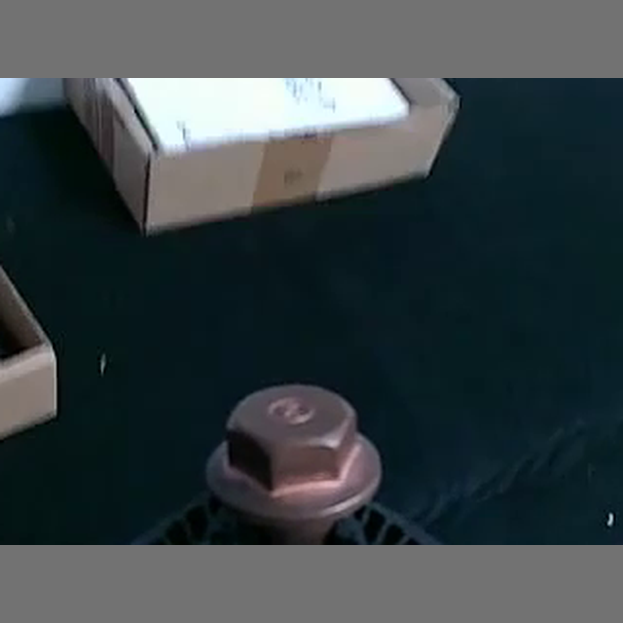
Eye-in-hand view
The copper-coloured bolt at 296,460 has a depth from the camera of 0.105 m.
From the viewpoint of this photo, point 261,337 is 0.379 m away.
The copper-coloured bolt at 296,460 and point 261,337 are 0.276 m apart.
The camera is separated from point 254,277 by 0.399 m.
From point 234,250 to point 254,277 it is 0.017 m.
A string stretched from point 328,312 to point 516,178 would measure 0.155 m.
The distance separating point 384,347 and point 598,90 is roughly 0.266 m.
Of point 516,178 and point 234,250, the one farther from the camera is point 516,178.
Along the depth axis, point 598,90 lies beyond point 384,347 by 0.161 m.
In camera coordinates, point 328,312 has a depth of 0.396 m.
